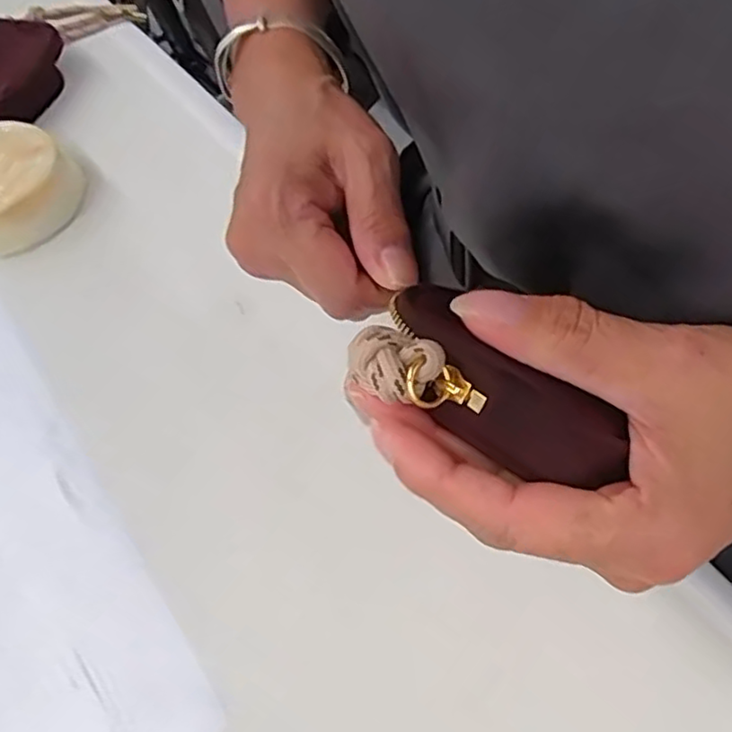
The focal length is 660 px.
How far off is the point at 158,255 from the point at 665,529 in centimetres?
43.8

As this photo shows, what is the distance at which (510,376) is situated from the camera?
0.17 m

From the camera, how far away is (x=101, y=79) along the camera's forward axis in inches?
24.28

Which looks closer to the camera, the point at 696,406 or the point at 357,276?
the point at 696,406

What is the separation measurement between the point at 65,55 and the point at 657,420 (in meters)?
0.62

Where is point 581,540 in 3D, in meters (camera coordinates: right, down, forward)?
(0.052, 0.042, 0.148)

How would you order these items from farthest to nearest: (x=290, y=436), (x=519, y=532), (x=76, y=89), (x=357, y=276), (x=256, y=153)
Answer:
(x=76, y=89)
(x=290, y=436)
(x=256, y=153)
(x=357, y=276)
(x=519, y=532)

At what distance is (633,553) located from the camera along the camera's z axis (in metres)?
0.15

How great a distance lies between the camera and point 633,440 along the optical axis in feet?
0.52

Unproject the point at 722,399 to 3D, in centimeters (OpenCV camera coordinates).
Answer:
(9.0, 0.9, 15.3)

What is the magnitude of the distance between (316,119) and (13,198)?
0.31m

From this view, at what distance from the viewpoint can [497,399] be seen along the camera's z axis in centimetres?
16.5

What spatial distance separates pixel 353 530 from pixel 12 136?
371 mm

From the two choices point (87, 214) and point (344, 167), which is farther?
point (87, 214)

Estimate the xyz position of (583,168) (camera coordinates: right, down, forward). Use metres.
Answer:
(0.054, -0.048, 0.158)

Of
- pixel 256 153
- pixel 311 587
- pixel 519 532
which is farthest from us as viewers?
pixel 311 587

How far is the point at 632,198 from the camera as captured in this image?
0.507ft

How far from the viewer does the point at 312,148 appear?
252 millimetres

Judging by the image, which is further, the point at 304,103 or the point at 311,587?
the point at 311,587

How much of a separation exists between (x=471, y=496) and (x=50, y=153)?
0.46m

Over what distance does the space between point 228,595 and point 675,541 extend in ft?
0.88

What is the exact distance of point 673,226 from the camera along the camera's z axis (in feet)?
0.51

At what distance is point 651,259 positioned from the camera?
0.548ft
